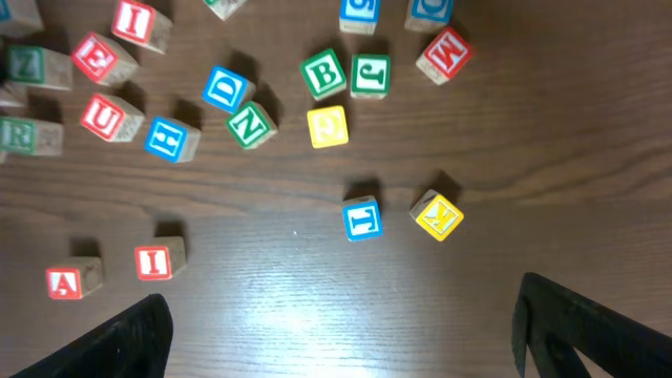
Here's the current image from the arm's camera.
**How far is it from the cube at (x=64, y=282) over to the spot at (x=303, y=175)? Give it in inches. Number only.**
9.4

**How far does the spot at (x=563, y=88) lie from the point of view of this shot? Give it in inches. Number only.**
11.8

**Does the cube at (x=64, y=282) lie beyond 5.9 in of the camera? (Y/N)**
Y

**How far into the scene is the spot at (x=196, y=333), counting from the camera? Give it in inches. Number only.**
13.5

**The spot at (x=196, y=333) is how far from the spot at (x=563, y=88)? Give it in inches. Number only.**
16.4

